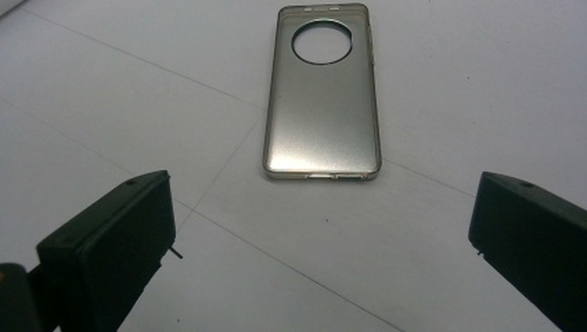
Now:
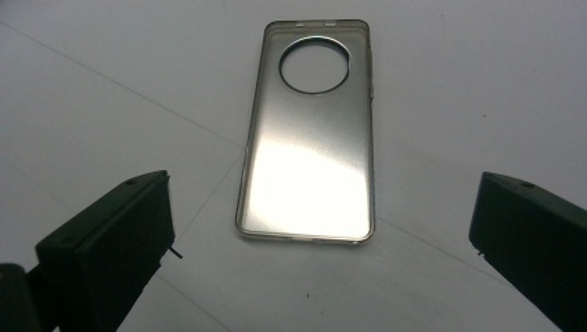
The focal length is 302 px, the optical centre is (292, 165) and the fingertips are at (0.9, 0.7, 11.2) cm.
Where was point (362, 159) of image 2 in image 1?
[367, 114]
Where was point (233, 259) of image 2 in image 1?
[261, 194]
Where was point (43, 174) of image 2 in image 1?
[87, 138]
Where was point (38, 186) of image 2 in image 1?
[83, 147]
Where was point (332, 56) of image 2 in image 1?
[337, 34]
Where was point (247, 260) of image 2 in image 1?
[273, 194]
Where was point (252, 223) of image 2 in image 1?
[277, 163]
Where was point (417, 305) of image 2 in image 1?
[419, 223]
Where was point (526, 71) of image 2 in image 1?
[502, 43]
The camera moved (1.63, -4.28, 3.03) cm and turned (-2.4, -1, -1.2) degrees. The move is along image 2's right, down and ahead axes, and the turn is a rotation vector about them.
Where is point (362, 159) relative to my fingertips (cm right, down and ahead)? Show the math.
Match in image 1: (367, 114)
Lens distortion: small
Corrected for the turn = (367, 114) rotated by (2.4, 1, 1.2) degrees = (374, 102)
Parallax in y = 102 - 159 = -57 px
Pixels from centre = 102 - 165 = -63 px
Depth = (focal length × move down - pixels from centre × move ahead) / parallax = (302 × (-4.28) - (-63) × 3.03) / (-57) = (-1292.56 - (-190.89)) / (-57) = -1101.67 / (-57) = 19.3 cm
Right of the camera = (x - centre x) × depth / focal length = (362 - 292) × 19.3 / 302 = 4.5 cm
Down from the camera = (y - centre y) × depth / focal length = (159 - 165) × 19.3 / 302 = -0.4 cm
From the fingertips = (right, down, depth) - fingertips = (4.5, -0.4, 19.3) - (0.9, 0.7, 11.2) = (3.6, -1.1, 8.1) cm
Between the fingers? no
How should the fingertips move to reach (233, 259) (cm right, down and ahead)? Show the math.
Match in image 1: (261, 194)
Lens distortion: small
Corrected for the turn = (261, 194) rotated by (2.4, 1, 1.2) degrees = (266, 181)
Parallax in y = 181 - 259 = -78 px
Pixels from centre = 181 - 165 = 16 px
Depth = (focal length × move down - pixels from centre × move ahead) / parallax = (302 × (-4.28) - 16 × 3.03) / (-78) = (-1292.56 - 48.48) / (-78) = -1341.04 / (-78) = 17.2 cm
Right of the camera = (x - centre x) × depth / focal length = (233 - 292) × 17.2 / 302 = -3.4 cm
Down from the camera = (y - centre y) × depth / focal length = (259 - 165) × 17.2 / 302 = 5.4 cm
From the fingertips = (right, down, depth) - fingertips = (-3.4, 5.4, 17.2) - (0.9, 0.7, 11.2) = (-4.3, 4.7, 6.0) cm
Between the fingers? no
